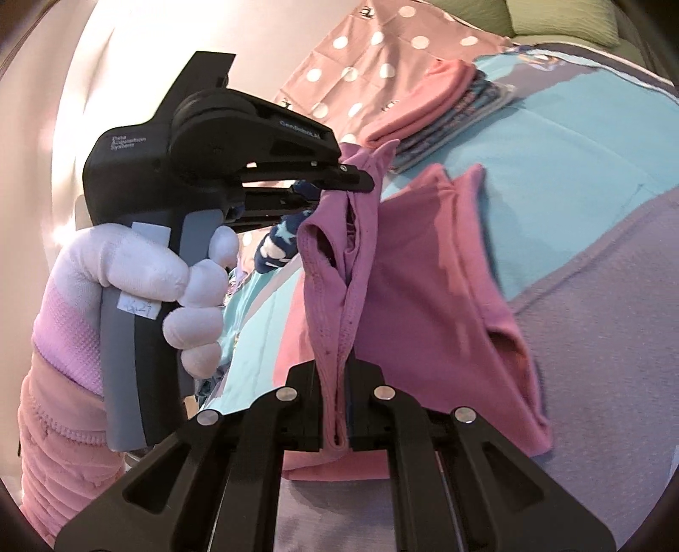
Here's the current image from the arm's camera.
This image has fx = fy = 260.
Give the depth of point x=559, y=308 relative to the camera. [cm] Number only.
9
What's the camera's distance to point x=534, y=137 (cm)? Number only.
16
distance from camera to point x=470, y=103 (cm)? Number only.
23
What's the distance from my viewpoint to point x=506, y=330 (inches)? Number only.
4
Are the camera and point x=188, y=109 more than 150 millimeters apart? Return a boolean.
False
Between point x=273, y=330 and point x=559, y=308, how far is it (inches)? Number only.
13
